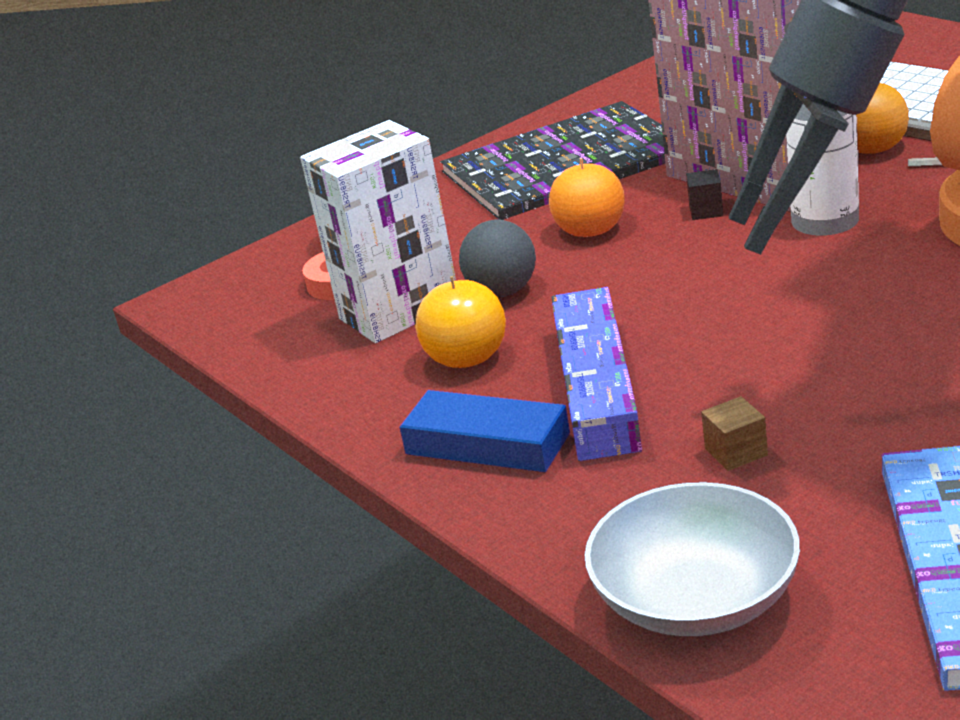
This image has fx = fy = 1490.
**Does the bowl @ x=693, y=558 sit beyond the 200 cm mark from the camera? (Y/N)**
N.

**Distance of the ball @ x=498, y=257 from the lens, in centimetres? A rough figure will do. Digits only.**
125

**For my depth test, please say which of point x=642, y=481 and point x=950, y=71 is the farther object.**
point x=950, y=71

**How far does the camera sit from the block @ x=486, y=430, in centimetres? A rough figure will do. Digits only.**
107

**Which lies at the greater depth: point x=684, y=551 or point x=369, y=188?**
point x=369, y=188

